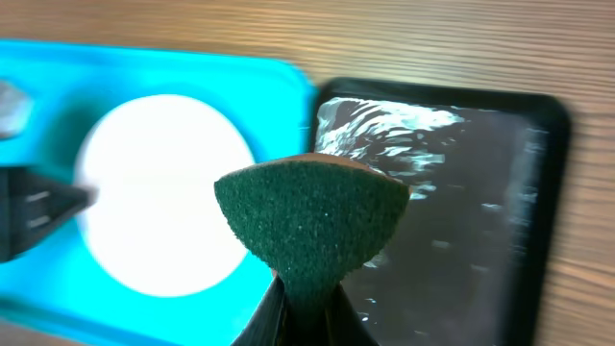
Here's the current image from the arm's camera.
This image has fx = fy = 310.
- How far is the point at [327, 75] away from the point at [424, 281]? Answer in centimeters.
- About 19.6 cm.
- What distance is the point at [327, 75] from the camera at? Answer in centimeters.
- About 27.3 cm.
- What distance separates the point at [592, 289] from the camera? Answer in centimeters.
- About 24.2 cm.
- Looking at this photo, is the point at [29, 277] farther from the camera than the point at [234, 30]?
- Yep.
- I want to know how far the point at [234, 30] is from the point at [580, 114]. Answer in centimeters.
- About 29.4 cm.
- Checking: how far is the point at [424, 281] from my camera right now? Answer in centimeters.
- About 26.5 cm.
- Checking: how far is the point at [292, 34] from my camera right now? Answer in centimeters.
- About 27.7 cm.
